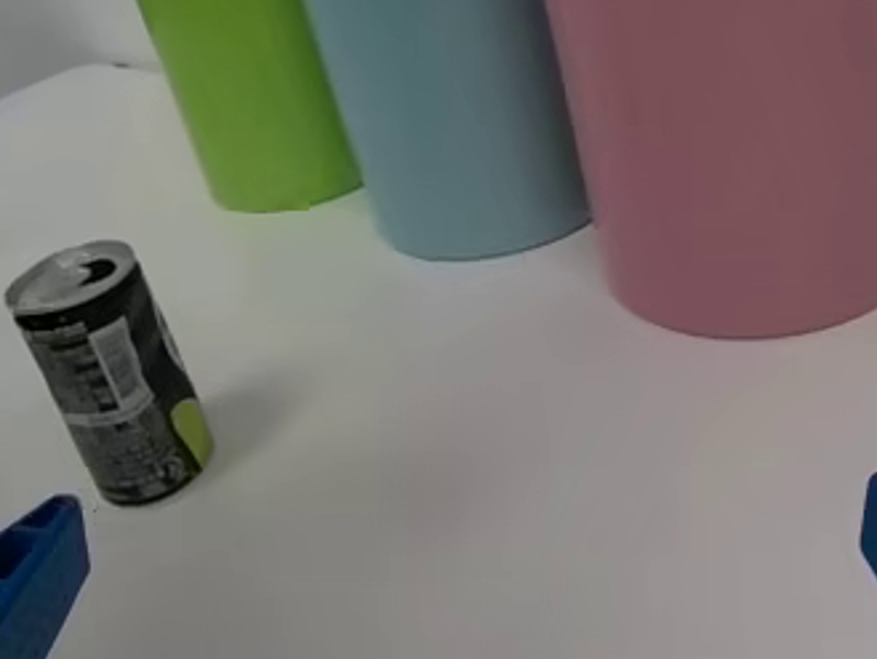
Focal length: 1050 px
Along its longest axis, the can measures 0.113m.
The can has a depth from the camera of 0.412m.
For the can, the width is 0.052m.
